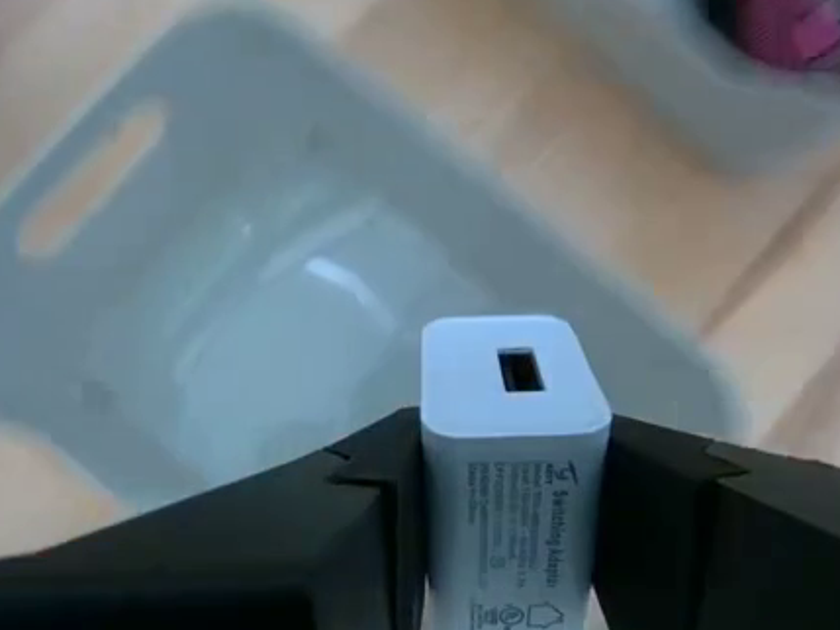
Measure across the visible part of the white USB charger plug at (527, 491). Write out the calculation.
Real span ≈ 2.2 cm
Opposite edges: (427, 491), (598, 491)
Apparent span = 598 − 427 = 171 px
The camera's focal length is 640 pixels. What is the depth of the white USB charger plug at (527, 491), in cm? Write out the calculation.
Distance = focal length × real span / apparent span = 640 × 2.2 / 171 = 8.2 cm
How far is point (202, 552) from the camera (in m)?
0.042
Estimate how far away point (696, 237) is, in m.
0.278
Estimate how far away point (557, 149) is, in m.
0.278
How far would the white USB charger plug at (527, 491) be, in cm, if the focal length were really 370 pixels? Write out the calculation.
Distance = focal length × real span / apparent span = 370 × 2.2 / 171 = 4.8 cm
